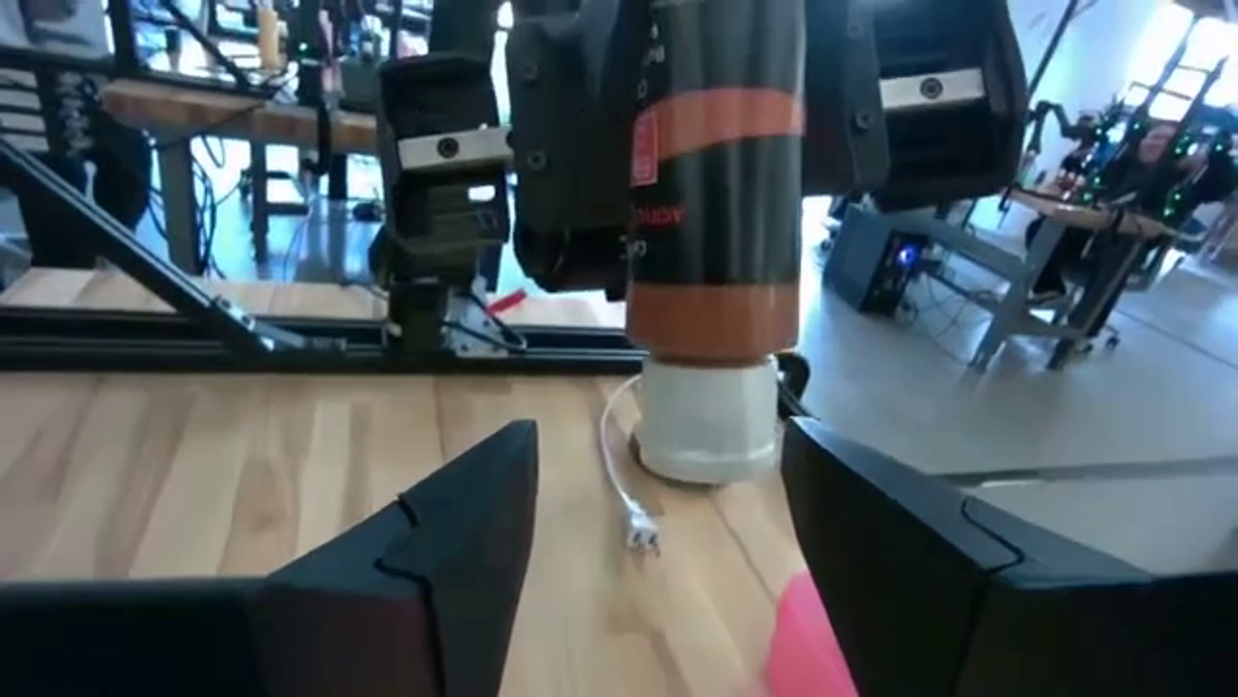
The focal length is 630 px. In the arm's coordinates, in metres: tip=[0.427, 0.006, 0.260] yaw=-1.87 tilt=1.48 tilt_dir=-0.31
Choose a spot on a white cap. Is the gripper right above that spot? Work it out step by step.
White cap: pixel (707, 419)
Going straight down, the gripper lands: below the image
Offset right in the image ~ 0.007 m
Offset up in the image ~ 0.008 m
Image right, in the arm's axes = (cos(yaw), sin(yaw)) = (cos(-1.87), sin(-1.87)) = (-0.295, -0.956)
Image up, in the arm's axes = (-sin(yaw), cos(yaw)) = (0.956, -0.295)
Move = offset right * image right + offset up * image up = 0.007 * (-0.295, -0.956) + 0.008 * (0.956, -0.295) = (0.006, -0.009) m
New position = tip + move = (0.427, 0.006) + (0.006, -0.009) = (0.433, -0.003) m
Distance to move = sqrt(0.006**2 + (-0.009)**2) = 0.011 m
Lined up (within 0.02 m)? 0.011 < 0.02, so yes
